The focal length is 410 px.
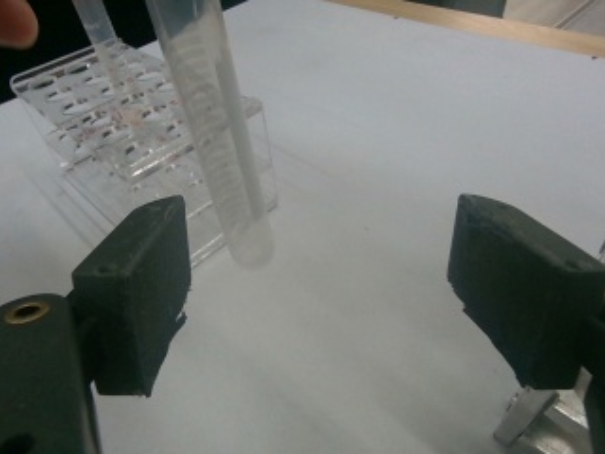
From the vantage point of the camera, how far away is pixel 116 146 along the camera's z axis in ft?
0.65

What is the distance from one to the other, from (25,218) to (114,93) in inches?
4.37

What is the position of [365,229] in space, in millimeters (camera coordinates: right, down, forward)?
(37, 2, 241)

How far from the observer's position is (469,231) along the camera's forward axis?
0.297 feet

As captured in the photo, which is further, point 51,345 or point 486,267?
point 486,267

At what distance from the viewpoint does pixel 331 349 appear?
19.0 cm

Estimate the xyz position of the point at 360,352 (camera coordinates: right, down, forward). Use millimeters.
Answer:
(26, 57, 188)

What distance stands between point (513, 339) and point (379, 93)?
30.0 cm

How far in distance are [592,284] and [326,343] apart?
13.7 centimetres

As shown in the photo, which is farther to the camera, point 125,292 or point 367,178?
point 367,178

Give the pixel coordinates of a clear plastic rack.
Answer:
(118,129)

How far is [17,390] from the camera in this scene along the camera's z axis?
0.168 feet

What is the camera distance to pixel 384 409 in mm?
169

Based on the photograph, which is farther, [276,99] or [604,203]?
[276,99]

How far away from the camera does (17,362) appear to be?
0.06m

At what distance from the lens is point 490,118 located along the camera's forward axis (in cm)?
30.9

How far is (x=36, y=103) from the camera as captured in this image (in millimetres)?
238

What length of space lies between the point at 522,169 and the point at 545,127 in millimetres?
54
